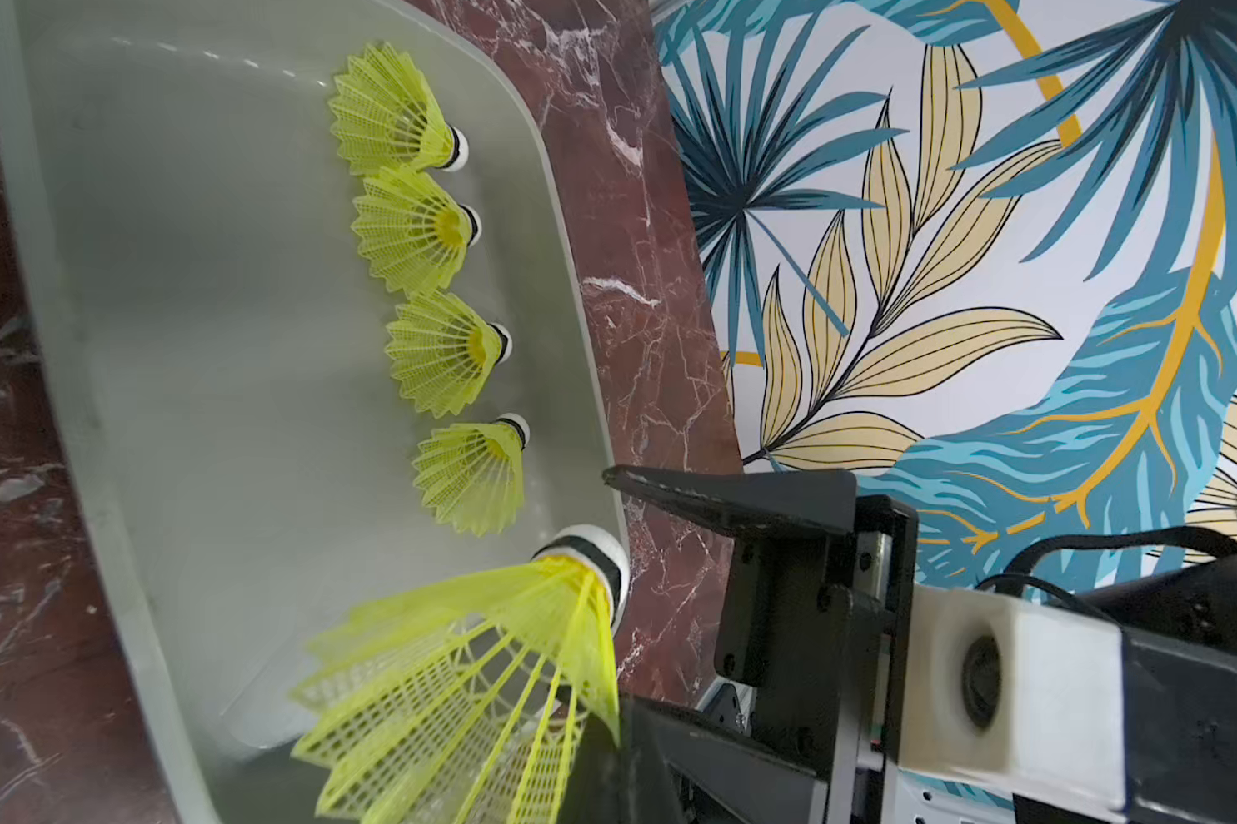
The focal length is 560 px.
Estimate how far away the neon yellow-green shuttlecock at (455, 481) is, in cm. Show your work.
Real span ≈ 6.0 cm
Opposite edges: (418, 488), (521, 469)
Span in pixels = √((521 - 418)² + (488 - 469)²) = 105 px
Distance = focal length · real span / span in pixels = 560 · 6.0 / 105 = 32.0 cm
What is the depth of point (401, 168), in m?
0.299
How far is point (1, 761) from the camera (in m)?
0.184
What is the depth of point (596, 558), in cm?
14.4
